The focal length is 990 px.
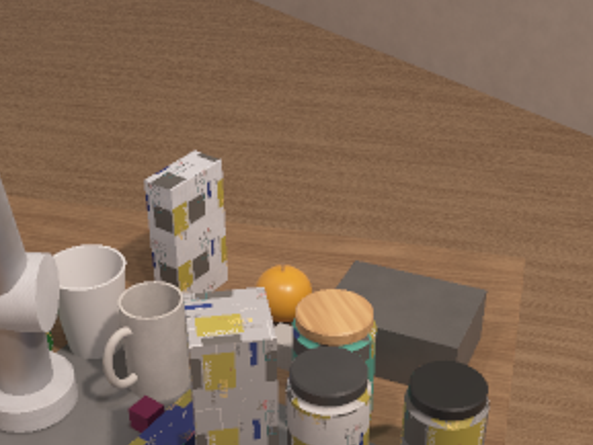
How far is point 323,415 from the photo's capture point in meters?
0.834

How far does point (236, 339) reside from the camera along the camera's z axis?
80.1 cm

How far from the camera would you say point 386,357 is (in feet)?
3.473

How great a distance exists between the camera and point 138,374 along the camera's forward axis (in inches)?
40.57

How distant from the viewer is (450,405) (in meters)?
0.854

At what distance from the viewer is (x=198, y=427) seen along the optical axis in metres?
0.840

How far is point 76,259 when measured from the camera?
3.660 feet
